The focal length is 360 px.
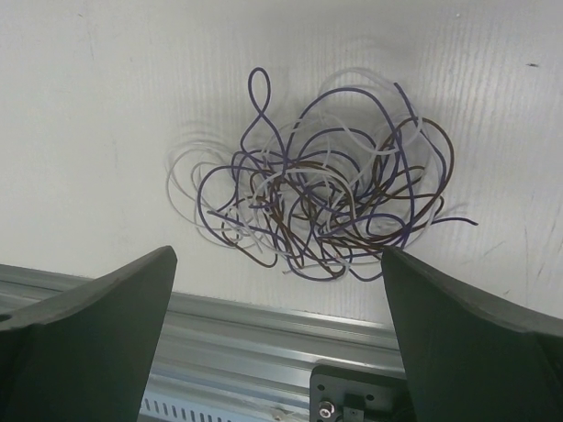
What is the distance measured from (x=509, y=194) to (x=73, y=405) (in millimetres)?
245

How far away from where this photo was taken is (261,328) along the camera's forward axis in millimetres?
316

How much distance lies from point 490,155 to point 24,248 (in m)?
0.43

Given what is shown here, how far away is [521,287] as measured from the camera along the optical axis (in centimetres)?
23.9

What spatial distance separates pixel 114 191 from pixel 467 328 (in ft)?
0.98

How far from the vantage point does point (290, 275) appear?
289 mm

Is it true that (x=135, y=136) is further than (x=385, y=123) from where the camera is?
Yes

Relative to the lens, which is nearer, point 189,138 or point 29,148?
point 189,138

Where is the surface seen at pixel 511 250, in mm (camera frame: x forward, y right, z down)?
(233, 152, 26)

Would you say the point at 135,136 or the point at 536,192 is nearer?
the point at 536,192

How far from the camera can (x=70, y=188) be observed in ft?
1.06

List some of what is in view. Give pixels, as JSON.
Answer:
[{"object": "cables", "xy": [321, 204]}]

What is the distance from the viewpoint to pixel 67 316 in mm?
77

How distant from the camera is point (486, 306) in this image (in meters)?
0.08

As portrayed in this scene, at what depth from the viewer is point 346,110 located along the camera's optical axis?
236 mm

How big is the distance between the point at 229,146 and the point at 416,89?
13.3 centimetres

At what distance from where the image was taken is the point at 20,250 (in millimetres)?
370

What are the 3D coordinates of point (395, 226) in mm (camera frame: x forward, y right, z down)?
(250, 81, 10)
